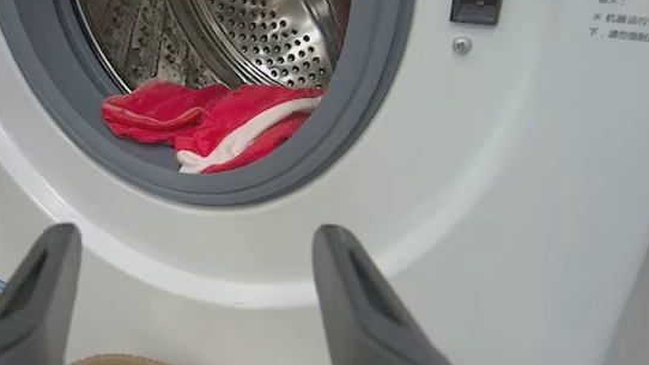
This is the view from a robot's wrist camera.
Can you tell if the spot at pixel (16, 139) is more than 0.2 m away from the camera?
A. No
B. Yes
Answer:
B.
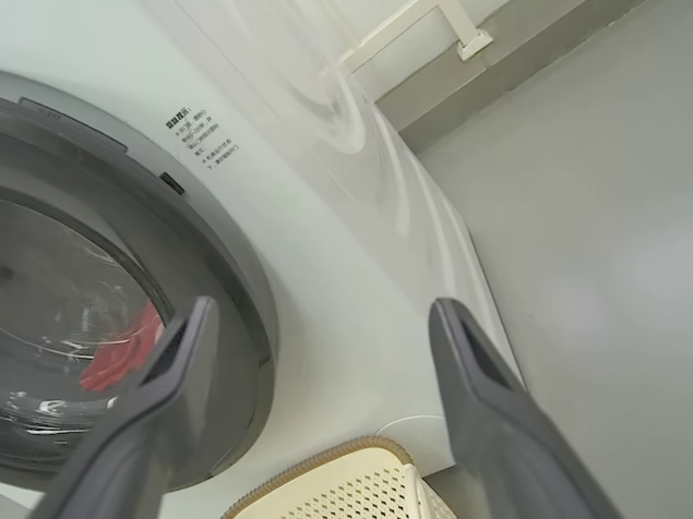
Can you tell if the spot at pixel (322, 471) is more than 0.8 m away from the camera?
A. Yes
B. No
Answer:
B.
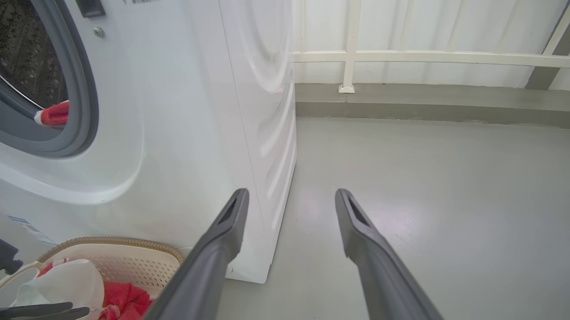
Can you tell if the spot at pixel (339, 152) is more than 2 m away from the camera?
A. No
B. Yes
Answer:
A.
